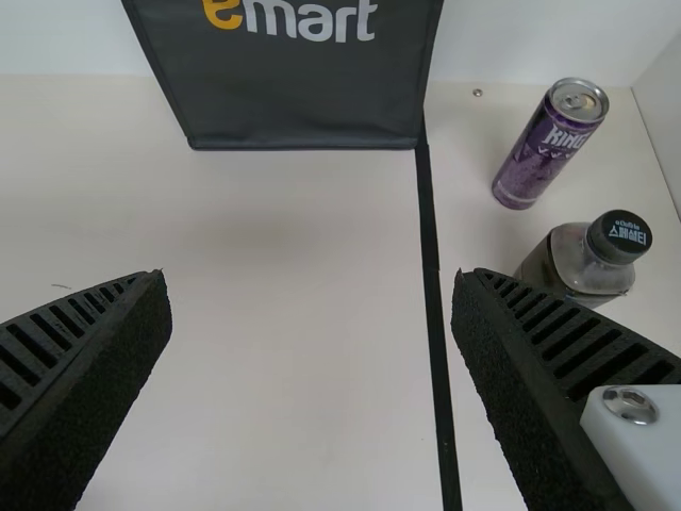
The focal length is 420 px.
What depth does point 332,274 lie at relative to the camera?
467 millimetres

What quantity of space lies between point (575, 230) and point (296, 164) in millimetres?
325

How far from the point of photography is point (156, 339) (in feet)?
0.34

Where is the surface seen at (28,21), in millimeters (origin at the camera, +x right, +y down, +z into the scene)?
(-391, -291, 517)

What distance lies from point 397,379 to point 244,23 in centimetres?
36.6

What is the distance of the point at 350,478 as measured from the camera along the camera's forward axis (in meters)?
0.38

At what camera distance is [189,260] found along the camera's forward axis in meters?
0.47

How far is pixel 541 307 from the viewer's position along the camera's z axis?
0.295ft

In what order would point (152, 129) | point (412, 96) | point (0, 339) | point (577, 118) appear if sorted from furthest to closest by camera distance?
point (152, 129), point (412, 96), point (577, 118), point (0, 339)

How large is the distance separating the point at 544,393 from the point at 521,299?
0.03 m

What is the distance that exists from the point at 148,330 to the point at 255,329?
34.7 centimetres

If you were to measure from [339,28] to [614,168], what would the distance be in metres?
0.40

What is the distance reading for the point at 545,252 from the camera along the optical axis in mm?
365

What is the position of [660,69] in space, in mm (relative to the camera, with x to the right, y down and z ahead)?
(418, -242, 542)

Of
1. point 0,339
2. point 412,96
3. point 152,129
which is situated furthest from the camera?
point 152,129

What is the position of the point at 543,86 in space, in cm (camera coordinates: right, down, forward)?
(28.9, -24.0, 59.2)

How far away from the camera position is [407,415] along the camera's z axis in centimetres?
40.7

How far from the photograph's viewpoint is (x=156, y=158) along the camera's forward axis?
52.8 cm

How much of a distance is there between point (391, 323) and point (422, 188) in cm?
17.6

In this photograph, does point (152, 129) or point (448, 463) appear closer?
point (448, 463)

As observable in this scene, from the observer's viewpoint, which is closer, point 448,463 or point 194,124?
point 448,463

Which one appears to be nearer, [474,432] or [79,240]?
[474,432]

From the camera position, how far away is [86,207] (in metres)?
0.50
